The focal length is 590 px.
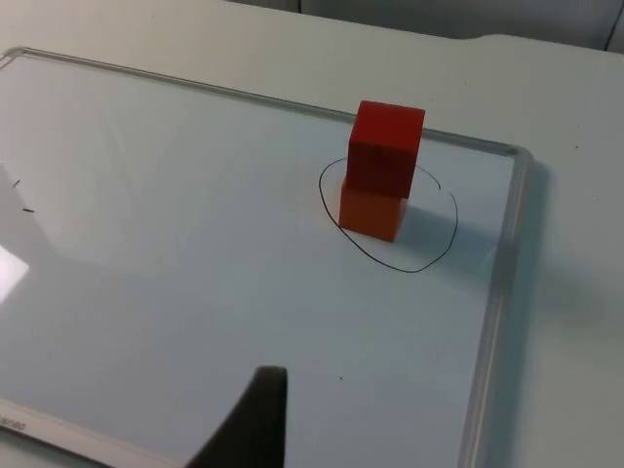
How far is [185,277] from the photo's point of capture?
47.7 centimetres

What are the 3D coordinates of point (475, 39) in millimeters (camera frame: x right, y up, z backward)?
(199, 257, -726)

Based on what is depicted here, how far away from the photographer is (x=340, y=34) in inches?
28.88

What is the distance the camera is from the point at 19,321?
451 millimetres

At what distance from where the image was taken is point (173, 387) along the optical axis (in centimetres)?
41.4

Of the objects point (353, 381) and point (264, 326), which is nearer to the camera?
point (353, 381)

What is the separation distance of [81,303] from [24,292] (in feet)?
0.16

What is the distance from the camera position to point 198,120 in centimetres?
61.2

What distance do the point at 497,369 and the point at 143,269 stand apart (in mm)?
283

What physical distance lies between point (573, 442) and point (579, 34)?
0.54 m

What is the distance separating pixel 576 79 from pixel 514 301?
0.34 meters

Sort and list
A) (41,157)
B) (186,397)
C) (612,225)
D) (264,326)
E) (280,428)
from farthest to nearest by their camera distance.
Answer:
(41,157), (612,225), (264,326), (186,397), (280,428)

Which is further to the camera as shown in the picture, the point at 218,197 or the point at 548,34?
the point at 548,34

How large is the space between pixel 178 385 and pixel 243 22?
50.7 centimetres

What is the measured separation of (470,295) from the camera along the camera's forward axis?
18.37 inches

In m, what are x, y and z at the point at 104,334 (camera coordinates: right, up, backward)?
(-0.152, -0.062, -0.442)

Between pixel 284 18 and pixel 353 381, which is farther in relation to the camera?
pixel 284 18

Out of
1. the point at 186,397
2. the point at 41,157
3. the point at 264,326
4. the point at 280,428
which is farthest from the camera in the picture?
the point at 41,157

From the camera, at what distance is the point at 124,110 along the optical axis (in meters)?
0.62

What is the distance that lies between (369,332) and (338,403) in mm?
61

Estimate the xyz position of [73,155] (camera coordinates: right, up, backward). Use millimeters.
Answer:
(-227, 92, -574)

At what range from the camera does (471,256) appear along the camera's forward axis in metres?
0.49

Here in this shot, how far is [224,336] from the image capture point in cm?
44.1
